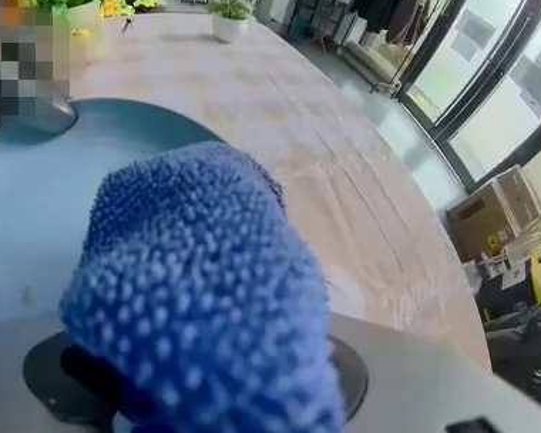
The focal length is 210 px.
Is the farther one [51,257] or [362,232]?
[362,232]

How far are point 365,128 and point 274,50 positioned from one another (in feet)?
0.71

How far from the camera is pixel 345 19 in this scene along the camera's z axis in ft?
8.21

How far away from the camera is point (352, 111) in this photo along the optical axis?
1.022 feet

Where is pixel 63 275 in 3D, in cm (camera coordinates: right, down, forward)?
(-9.7, 3.3, 7.2)

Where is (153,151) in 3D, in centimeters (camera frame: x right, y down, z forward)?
(-6.6, -3.7, 10.7)

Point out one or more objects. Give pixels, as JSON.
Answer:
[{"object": "nubbly cloth", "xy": [204, 287]}]

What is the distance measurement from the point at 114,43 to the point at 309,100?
0.31 m

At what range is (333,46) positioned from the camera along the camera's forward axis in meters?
2.85

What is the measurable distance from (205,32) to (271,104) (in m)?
0.23

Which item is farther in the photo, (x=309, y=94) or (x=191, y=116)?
(x=309, y=94)

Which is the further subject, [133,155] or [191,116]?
[191,116]

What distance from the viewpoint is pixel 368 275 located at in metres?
0.19

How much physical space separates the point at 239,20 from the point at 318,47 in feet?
11.09

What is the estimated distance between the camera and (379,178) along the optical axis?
0.839ft

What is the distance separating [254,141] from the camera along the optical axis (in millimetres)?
204

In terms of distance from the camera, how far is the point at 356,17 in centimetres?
238.5

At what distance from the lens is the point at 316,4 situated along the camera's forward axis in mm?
2600
